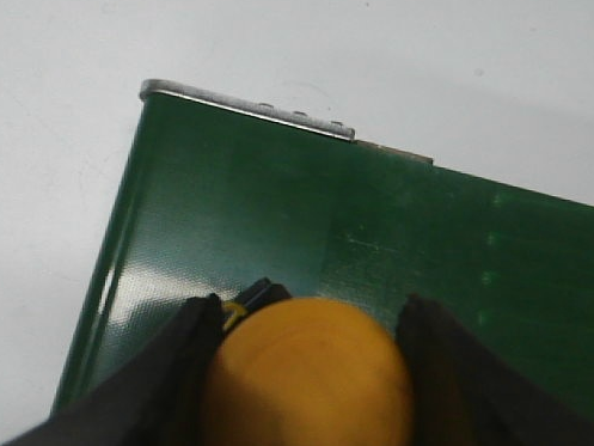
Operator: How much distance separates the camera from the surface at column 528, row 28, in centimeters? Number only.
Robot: 32.3
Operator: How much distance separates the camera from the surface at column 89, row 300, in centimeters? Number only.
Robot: 20.3
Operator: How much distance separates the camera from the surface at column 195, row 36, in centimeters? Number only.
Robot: 29.3
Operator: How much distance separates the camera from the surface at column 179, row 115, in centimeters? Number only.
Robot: 21.3
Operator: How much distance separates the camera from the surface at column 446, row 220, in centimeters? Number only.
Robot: 22.2
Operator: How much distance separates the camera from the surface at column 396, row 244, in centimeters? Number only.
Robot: 21.7
